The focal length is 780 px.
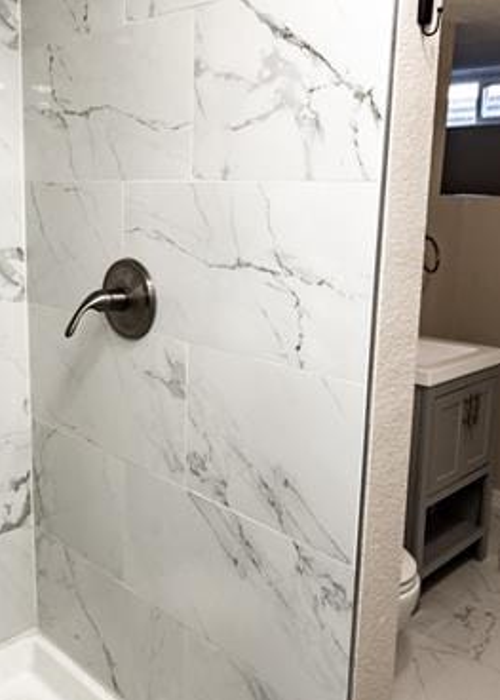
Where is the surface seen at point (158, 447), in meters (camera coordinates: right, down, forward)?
(-0.18, 0.20, 1.55)

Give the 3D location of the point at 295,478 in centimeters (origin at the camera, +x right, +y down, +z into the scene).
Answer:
(8, 22, 128)

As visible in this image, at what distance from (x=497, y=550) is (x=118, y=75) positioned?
2.49 m

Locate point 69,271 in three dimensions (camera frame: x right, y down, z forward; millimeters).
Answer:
(-395, -165, 1724)

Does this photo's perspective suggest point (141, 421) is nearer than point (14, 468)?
Yes

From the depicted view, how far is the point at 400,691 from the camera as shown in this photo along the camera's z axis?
225 cm

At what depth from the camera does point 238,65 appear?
1306 mm

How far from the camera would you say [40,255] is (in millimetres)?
1806

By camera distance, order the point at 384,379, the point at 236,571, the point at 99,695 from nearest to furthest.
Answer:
1. the point at 384,379
2. the point at 236,571
3. the point at 99,695

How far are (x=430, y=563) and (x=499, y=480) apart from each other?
1.07 metres

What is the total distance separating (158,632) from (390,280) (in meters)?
0.93

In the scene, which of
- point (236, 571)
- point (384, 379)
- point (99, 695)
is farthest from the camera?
point (99, 695)

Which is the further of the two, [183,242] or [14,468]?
[14,468]

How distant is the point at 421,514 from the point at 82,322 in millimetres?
1444

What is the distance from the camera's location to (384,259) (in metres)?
1.14

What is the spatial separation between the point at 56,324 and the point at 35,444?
0.33 meters

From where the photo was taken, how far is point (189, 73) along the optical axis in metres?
1.39

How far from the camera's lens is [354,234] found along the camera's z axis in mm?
1157

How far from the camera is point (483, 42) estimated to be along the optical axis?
3.74 m

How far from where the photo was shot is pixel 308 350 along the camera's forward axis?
1.24 metres

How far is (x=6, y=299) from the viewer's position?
1832 millimetres

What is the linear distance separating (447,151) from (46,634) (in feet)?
11.8

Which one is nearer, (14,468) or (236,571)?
(236,571)
